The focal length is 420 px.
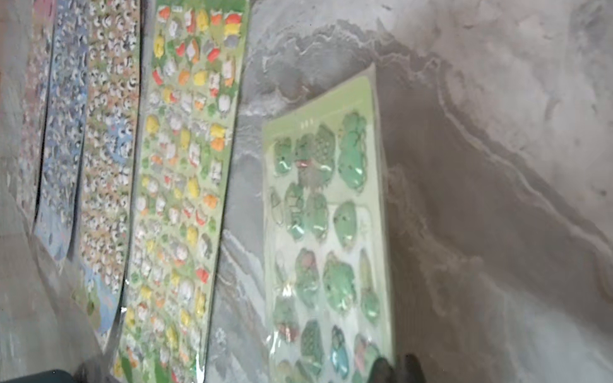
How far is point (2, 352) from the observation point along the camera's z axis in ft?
2.29

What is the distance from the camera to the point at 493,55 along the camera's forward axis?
0.10m

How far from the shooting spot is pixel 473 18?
10.9 centimetres

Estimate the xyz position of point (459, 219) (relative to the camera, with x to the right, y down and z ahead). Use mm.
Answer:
(44, 8, 117)

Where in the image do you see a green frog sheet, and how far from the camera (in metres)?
(324, 259), 0.140 metres

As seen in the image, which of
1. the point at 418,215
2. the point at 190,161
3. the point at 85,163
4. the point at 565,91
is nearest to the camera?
the point at 565,91

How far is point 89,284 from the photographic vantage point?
1.257 feet

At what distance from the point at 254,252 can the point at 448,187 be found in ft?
0.35

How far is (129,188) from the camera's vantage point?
0.32 metres

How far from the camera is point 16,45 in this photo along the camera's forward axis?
0.63 m

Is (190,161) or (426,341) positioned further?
(190,161)

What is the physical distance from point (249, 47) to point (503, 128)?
133 millimetres

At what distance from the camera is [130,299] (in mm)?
317

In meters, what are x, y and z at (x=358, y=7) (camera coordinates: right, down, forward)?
(0.019, -0.061, 0.145)

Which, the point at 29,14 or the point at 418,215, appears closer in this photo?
the point at 418,215

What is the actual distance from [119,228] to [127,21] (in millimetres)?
133

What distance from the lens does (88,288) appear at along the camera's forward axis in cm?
38.5

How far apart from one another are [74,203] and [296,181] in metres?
0.33
